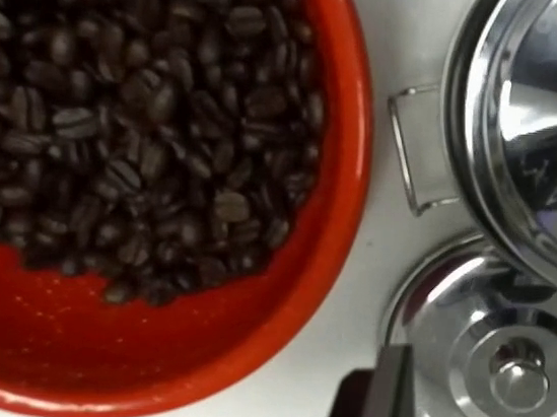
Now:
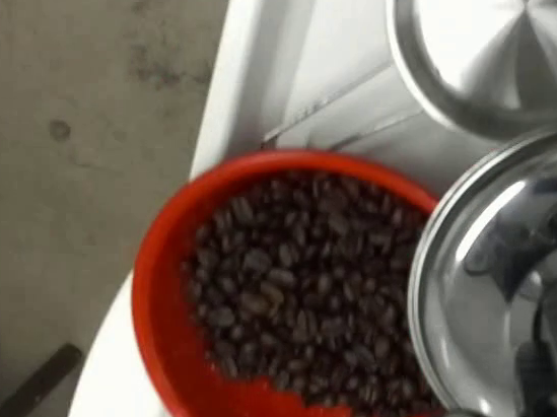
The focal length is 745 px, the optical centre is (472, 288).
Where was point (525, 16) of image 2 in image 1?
out of view
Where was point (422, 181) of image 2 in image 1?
out of view
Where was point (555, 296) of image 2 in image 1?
moved
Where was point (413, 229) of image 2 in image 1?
out of view
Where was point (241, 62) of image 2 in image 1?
out of view
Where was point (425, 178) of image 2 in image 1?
out of view
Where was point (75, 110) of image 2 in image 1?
out of view
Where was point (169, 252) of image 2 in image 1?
out of view
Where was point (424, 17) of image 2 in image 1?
out of view
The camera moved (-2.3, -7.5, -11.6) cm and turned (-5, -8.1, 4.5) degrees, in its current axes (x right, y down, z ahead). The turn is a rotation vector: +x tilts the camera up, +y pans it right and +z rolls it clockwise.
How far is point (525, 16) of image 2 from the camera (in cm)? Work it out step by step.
Match in image 1: out of view, so can't triangulate
Depth by eye ≈ 27.1 cm
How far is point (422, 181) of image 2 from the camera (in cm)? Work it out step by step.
Match in image 1: out of view, so can't triangulate
Depth by eye ≈ 31.5 cm
